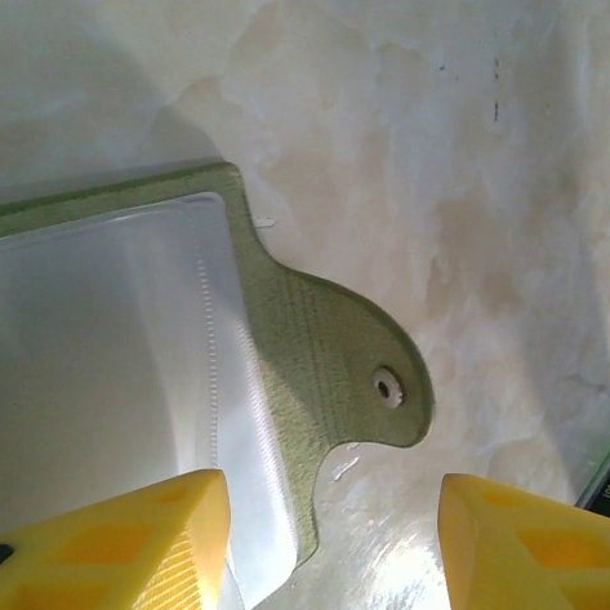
Input: Please report the left/right offset of the single metal snap stud seen at [388, 387] from the gripper.
Output: Right: 0.012 metres
